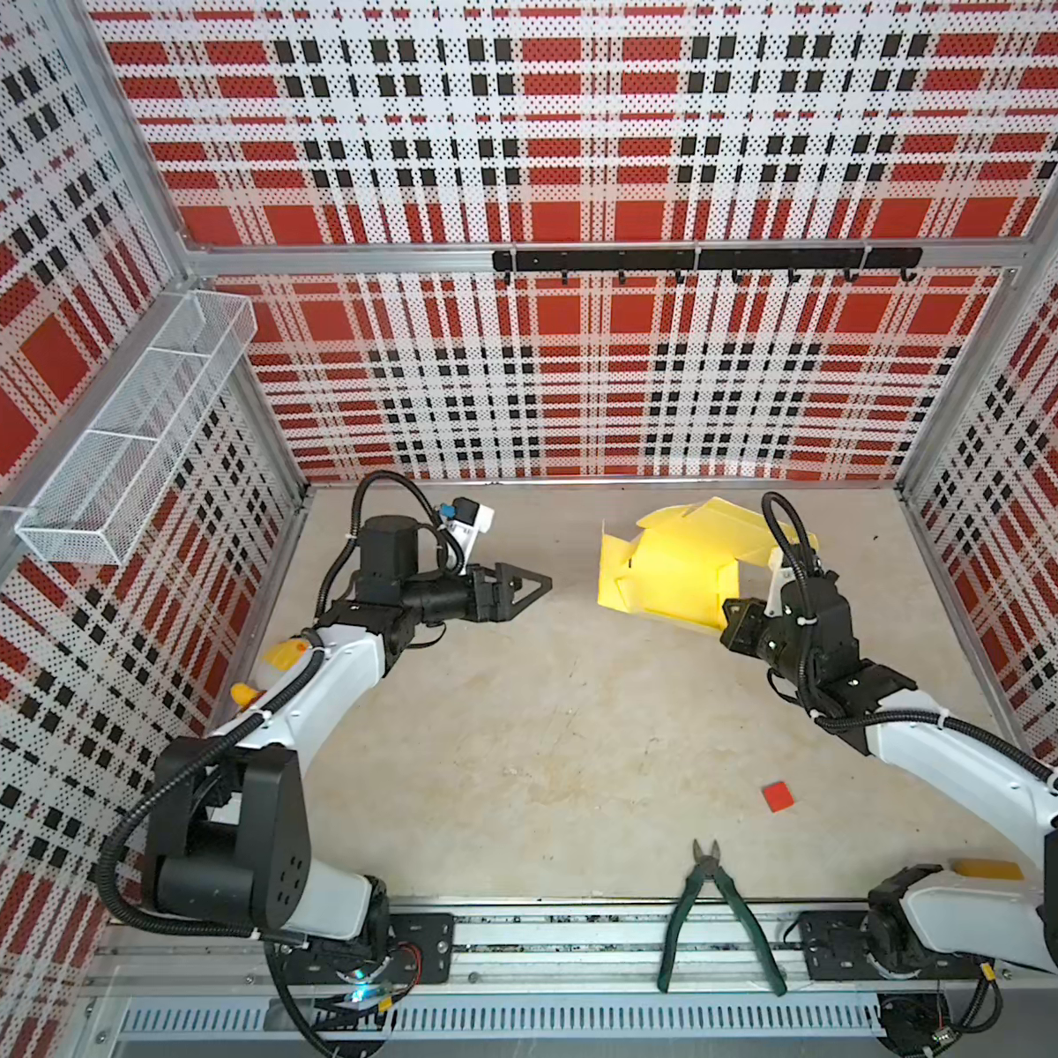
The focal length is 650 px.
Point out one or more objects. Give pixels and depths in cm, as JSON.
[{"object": "small red square block", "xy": [778, 794], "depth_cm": 86.8}]
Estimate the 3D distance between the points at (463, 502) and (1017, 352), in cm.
86.2
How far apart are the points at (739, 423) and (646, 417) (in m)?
0.175
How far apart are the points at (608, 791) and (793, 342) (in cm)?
75.6
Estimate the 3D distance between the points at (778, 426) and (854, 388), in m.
0.141
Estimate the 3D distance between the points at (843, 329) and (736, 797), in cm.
73.1
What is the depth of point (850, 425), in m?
1.181
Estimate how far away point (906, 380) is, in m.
1.100
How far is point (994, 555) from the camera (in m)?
1.033
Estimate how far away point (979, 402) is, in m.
1.069
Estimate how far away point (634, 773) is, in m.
0.886
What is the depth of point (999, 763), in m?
0.499
